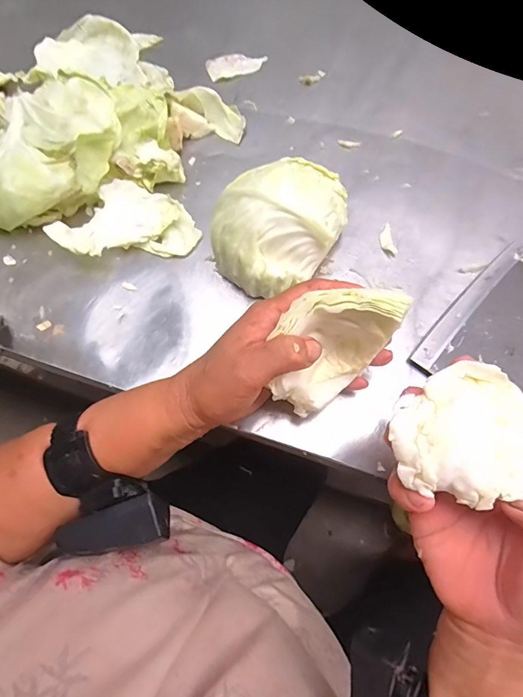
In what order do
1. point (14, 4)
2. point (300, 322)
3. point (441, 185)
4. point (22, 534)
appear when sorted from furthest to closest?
point (14, 4) → point (441, 185) → point (22, 534) → point (300, 322)

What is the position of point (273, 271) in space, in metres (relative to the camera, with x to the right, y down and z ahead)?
(0.010, -0.063, 0.345)

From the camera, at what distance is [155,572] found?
0.962 ft

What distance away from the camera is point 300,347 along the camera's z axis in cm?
24.5

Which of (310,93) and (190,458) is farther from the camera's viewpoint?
(190,458)

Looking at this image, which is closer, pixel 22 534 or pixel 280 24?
pixel 22 534

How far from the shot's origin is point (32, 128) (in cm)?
39.2

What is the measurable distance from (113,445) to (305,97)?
455mm

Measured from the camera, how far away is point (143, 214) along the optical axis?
39.3 cm

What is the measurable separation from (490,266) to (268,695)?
385mm

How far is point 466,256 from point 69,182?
37.2cm

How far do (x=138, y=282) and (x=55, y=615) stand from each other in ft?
0.833

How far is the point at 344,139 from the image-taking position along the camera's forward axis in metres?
0.468

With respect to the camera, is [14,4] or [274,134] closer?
[274,134]

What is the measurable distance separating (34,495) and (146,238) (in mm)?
232

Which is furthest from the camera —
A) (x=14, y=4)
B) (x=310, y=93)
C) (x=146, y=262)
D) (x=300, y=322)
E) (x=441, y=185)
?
(x=14, y=4)

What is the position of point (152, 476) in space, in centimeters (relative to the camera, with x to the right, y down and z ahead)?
(-14.7, 17.2, 56.3)

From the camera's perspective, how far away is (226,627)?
29.2cm

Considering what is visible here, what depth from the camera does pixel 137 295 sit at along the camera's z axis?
37.1 centimetres

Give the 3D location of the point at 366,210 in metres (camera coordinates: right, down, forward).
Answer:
(0.106, -0.139, 0.423)

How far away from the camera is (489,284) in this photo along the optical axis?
0.383m

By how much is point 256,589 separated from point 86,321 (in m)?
0.293

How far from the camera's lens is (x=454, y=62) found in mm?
516
